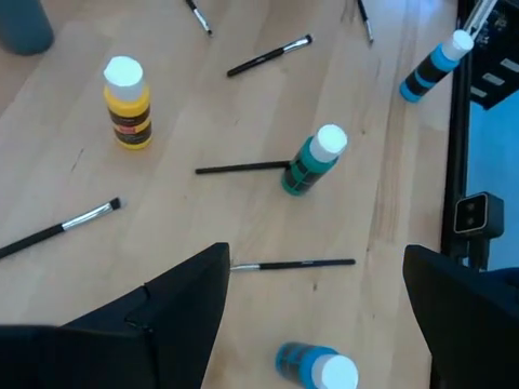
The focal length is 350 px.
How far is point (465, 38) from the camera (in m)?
0.388
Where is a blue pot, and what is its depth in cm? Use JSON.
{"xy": [315, 369], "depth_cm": 24.4}
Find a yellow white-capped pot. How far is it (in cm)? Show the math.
Position in the image: (127, 104)
Opposite edges: (106, 104), (149, 101)
Size in pixels = sqrt((149 - 106)**2 + (104 - 101)**2) = 43 px
Actual size ~ 3.2 cm
Depth = focal length * actual size / size in pixels = 350 * 3.2 / 43 = 26.0 cm
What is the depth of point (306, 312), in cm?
34.0
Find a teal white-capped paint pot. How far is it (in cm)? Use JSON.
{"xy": [311, 162], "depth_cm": 31.0}
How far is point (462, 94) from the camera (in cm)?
50.5
